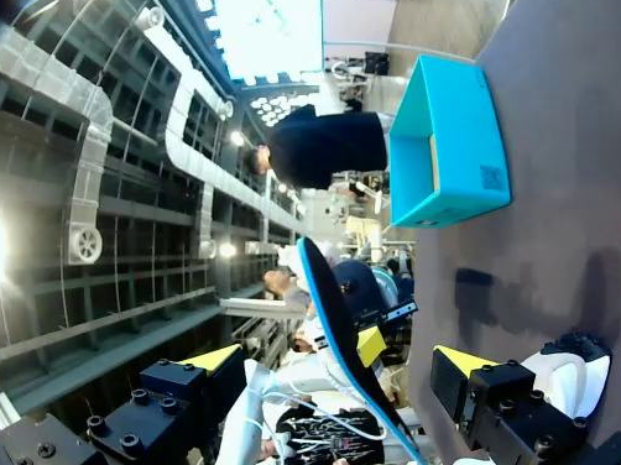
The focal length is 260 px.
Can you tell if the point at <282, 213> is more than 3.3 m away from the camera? yes
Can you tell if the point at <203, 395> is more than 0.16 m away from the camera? no
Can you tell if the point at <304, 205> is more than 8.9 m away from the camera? no
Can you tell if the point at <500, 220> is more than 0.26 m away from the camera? yes
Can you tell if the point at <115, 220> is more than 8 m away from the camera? no
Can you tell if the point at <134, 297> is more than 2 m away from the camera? yes
